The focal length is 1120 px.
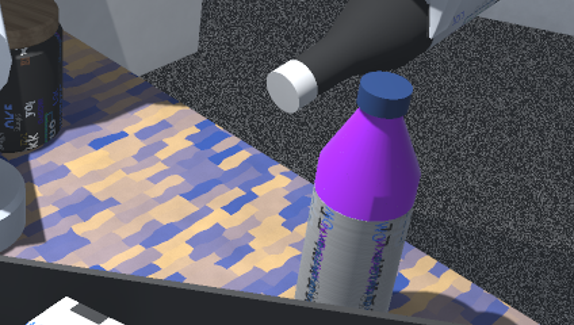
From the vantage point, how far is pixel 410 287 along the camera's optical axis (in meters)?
0.780

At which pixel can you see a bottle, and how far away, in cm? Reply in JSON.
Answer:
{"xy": [362, 202], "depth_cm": 64.5}

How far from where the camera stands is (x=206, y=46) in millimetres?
2644

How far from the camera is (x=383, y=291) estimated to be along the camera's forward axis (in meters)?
0.694

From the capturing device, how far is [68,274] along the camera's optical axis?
63.7cm

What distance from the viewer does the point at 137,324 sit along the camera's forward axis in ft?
2.150

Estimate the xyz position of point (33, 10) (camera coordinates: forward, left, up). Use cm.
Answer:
(81.7, 18.6, 11.2)

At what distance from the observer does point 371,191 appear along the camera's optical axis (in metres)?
0.642

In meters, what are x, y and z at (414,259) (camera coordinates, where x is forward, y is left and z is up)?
(0.806, -0.092, -0.070)

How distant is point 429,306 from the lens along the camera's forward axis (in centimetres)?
76.6

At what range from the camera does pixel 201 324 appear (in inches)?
25.64
